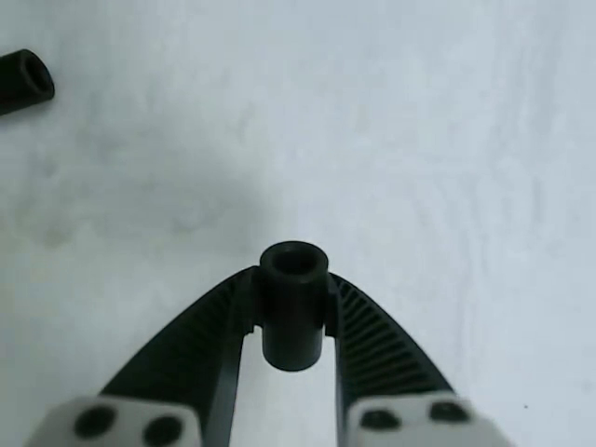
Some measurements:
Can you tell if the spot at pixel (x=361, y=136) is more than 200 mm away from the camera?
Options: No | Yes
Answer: No
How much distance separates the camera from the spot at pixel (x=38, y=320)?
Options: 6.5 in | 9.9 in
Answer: 6.5 in
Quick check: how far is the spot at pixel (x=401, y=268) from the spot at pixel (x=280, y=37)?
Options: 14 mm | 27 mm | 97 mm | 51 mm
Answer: 97 mm
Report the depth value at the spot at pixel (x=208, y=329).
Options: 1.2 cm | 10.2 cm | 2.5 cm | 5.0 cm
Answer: 10.2 cm
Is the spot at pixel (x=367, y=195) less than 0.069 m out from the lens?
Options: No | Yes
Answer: No
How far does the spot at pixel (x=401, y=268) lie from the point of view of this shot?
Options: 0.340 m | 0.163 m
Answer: 0.163 m
